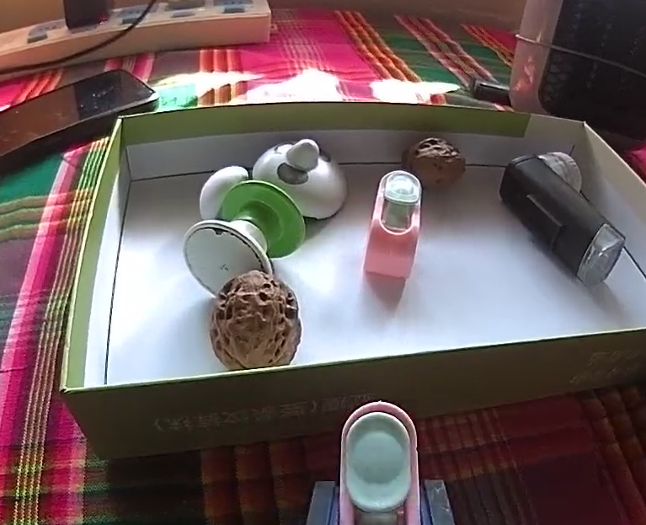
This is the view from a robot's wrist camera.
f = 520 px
how far away is pixel (349,522) from the camera in this shot
Answer: 0.095 m
quick check: pixel (296,441) or pixel (502,193) closer to cam?
Answer: pixel (296,441)
Which one is farther, camera-wise: pixel (354,155) or pixel (493,420)?
Answer: pixel (354,155)
